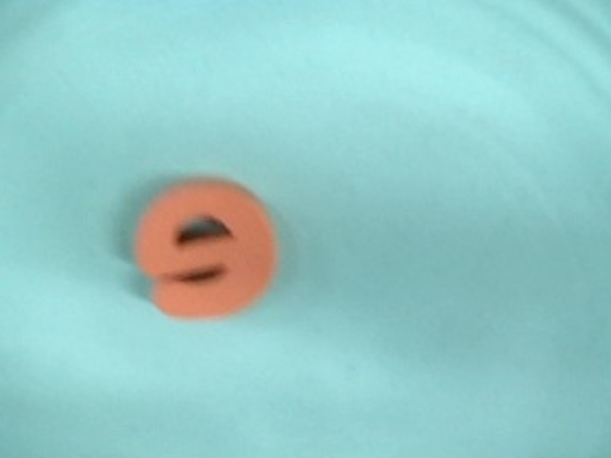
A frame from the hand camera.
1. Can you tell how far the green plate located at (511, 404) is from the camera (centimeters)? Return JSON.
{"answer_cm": 18.2}
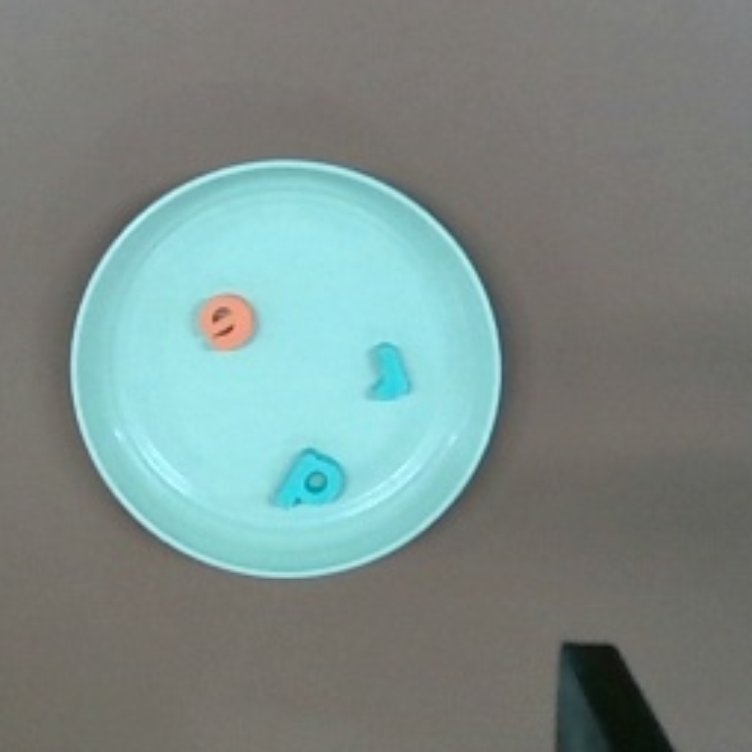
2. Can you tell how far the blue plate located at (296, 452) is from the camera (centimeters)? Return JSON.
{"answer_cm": 55.2}
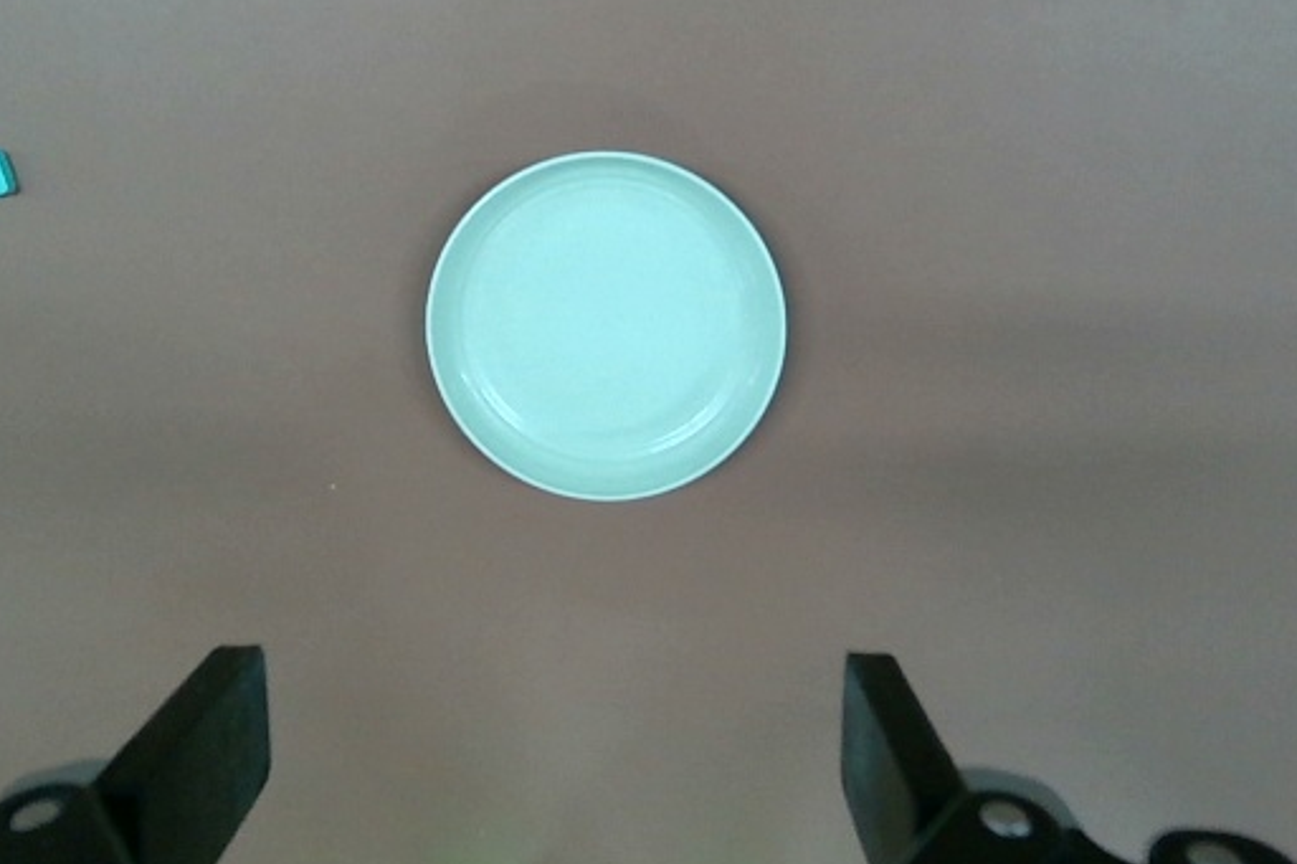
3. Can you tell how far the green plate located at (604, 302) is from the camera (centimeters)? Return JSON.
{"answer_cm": 55.5}
